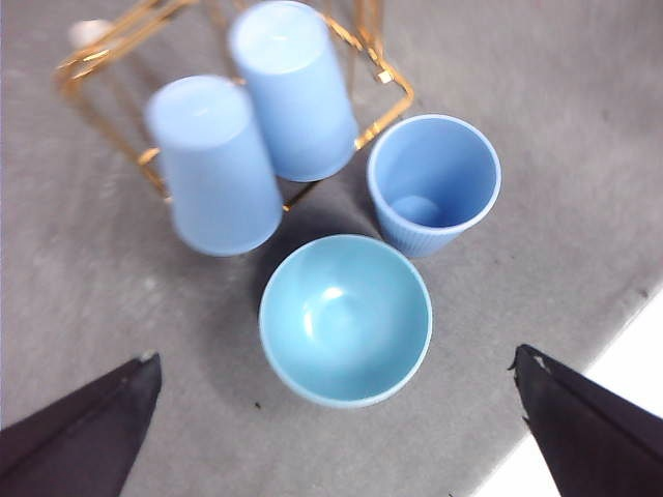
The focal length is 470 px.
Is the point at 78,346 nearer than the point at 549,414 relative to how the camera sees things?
No

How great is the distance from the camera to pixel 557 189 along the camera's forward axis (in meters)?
0.41

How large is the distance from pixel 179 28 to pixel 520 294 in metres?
0.41

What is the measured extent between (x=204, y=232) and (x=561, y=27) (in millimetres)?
395

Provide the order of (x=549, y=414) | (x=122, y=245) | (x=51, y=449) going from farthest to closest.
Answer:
(x=122, y=245), (x=549, y=414), (x=51, y=449)

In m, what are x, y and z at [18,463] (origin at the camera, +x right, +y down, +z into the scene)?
(-0.052, 0.034, 0.075)

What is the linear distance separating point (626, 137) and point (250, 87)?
339mm

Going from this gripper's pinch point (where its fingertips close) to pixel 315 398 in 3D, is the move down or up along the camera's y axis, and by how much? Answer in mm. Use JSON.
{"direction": "down", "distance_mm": 69}

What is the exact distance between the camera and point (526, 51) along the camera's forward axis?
0.46 metres

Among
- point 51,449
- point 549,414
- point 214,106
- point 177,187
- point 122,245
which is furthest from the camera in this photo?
point 122,245

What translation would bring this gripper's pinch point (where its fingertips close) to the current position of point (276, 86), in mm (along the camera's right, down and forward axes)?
(-40, -129, 165)

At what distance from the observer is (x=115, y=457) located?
0.334ft

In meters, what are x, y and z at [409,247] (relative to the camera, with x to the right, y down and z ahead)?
(0.053, -0.001, 0.355)

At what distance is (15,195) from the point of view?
1.411 feet

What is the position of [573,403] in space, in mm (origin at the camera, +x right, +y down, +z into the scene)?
(47, 31, 94)

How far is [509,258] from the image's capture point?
15.57 inches

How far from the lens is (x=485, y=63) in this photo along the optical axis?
1.486 feet

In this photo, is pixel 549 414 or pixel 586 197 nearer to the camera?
pixel 549 414

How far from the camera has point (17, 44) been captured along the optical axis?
1.576 ft

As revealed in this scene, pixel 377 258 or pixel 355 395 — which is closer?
pixel 355 395

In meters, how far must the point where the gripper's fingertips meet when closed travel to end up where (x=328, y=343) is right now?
0.25

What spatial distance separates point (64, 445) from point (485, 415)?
0.33 meters

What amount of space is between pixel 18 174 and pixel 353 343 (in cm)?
34.6

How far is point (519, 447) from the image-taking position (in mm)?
351

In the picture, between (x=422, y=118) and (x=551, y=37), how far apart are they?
0.24 m

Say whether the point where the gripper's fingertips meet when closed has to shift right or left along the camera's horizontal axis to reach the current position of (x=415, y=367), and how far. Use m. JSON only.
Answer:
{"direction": "right", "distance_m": 0.050}

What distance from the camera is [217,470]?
13.96 inches
